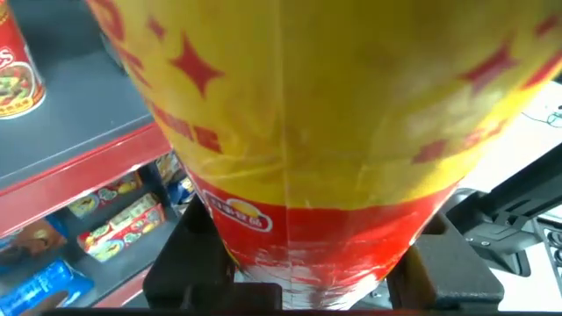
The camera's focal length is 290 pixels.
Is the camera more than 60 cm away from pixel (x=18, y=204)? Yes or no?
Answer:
no
